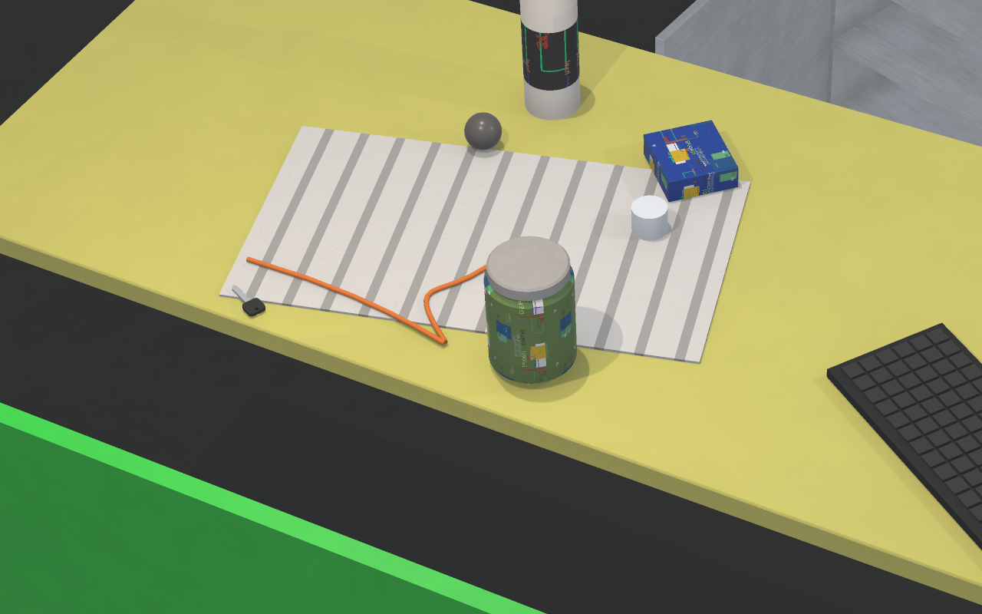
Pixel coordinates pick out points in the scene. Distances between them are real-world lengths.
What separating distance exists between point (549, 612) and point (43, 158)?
3.524 feet

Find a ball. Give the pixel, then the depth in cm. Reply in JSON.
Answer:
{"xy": [482, 130], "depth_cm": 267.0}

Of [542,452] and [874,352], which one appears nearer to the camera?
[874,352]

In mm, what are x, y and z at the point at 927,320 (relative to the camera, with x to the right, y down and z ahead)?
(424, 13, 2477)

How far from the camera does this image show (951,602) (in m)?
3.426

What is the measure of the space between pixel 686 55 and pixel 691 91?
0.573 m

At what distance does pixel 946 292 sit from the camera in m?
2.505

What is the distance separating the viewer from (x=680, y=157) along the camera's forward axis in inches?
103.55

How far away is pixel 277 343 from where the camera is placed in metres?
2.514

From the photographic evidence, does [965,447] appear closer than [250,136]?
Yes

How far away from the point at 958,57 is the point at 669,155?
1130 millimetres

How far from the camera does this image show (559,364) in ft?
7.940

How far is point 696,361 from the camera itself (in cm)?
244.6

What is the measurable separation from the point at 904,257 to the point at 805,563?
3.366 ft

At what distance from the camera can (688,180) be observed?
260.8cm

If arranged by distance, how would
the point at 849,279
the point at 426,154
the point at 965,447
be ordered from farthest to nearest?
1. the point at 426,154
2. the point at 849,279
3. the point at 965,447

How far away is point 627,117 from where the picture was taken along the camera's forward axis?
273.2cm

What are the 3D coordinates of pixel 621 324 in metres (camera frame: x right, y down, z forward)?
(0.127, 0.017, 2.489)
